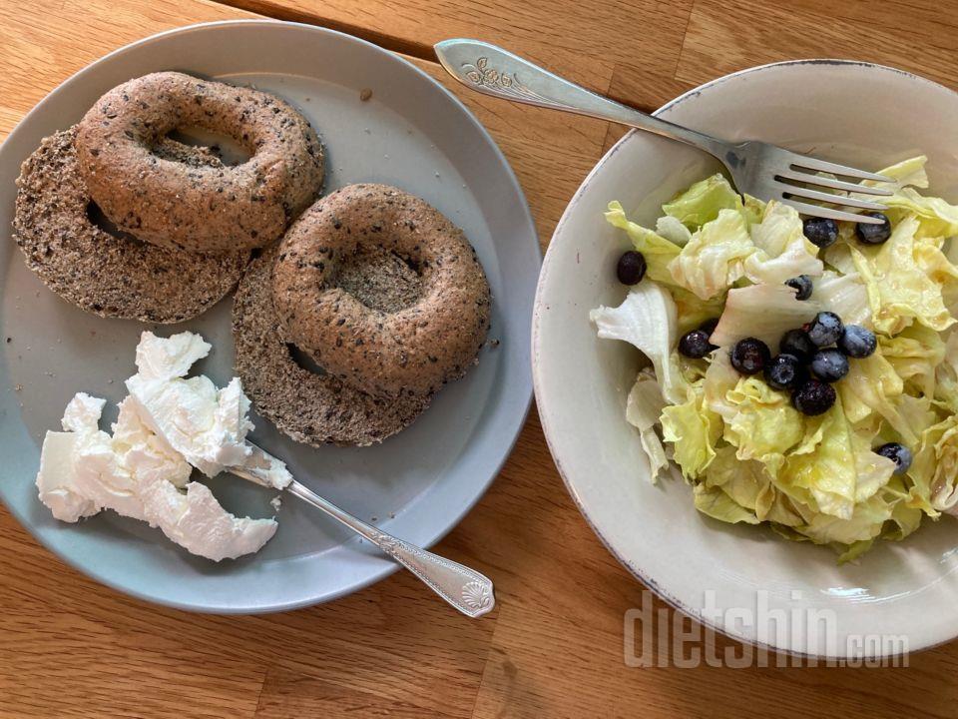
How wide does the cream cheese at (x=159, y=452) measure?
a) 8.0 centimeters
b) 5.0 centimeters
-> a) 8.0 centimeters
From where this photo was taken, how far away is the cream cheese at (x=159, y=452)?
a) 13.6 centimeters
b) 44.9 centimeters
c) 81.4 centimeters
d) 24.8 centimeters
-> b) 44.9 centimeters
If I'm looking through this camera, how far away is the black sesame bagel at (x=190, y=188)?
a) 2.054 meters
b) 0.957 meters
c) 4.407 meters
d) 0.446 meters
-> d) 0.446 meters
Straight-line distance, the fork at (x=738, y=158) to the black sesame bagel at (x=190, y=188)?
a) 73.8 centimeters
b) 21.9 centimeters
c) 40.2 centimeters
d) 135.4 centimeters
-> b) 21.9 centimeters
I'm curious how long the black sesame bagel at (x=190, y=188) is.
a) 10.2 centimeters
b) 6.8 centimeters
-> a) 10.2 centimeters
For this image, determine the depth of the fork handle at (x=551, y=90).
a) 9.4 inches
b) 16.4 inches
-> b) 16.4 inches
